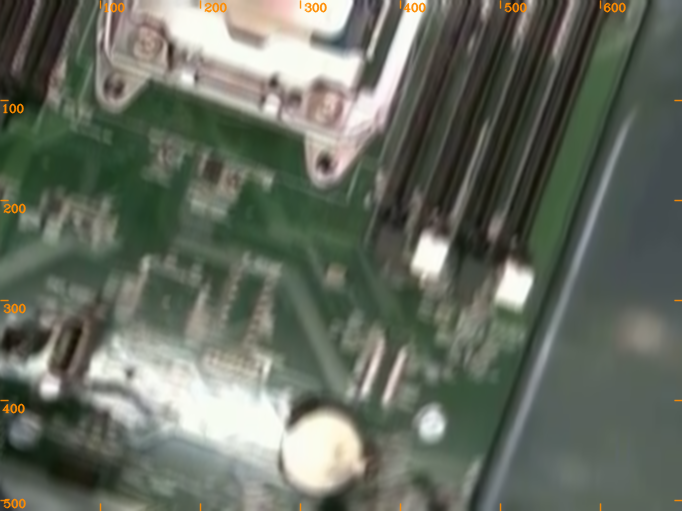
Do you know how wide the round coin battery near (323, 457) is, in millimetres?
21

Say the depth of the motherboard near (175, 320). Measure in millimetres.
187

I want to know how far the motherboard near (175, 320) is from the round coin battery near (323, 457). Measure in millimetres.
49

